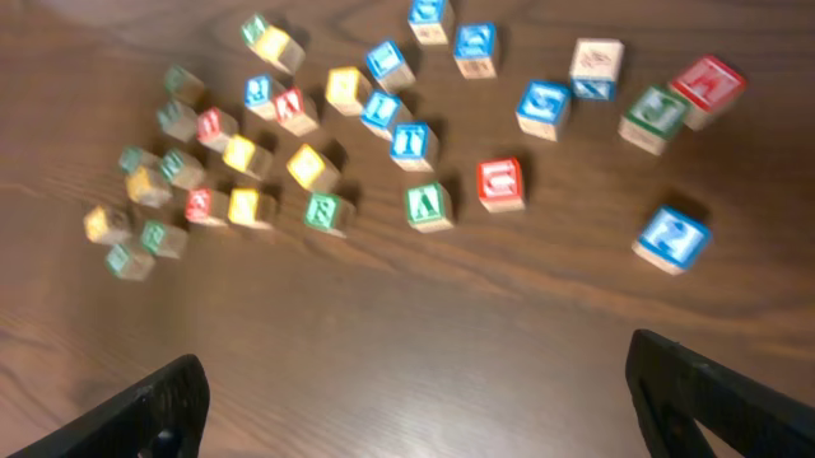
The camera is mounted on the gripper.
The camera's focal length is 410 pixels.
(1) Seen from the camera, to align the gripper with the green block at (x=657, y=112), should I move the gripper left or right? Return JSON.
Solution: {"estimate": "right"}
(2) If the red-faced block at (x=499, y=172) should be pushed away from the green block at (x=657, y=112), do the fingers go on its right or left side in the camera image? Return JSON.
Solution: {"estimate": "right"}
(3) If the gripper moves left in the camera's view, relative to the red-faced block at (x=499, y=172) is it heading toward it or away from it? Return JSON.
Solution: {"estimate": "away from it"}
